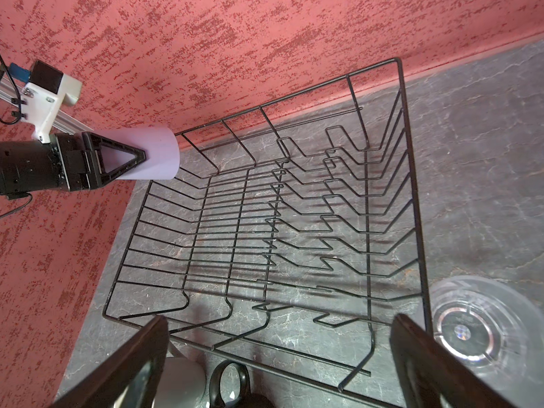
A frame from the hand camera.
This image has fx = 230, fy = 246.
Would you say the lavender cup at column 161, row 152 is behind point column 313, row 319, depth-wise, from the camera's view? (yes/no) yes
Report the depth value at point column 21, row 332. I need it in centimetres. 56.4 centimetres.
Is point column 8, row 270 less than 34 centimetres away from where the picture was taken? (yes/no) no
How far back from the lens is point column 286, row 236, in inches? 15.5 inches or so.
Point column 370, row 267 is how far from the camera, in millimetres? It's 309 millimetres away.
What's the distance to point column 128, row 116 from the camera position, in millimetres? 612 millimetres.
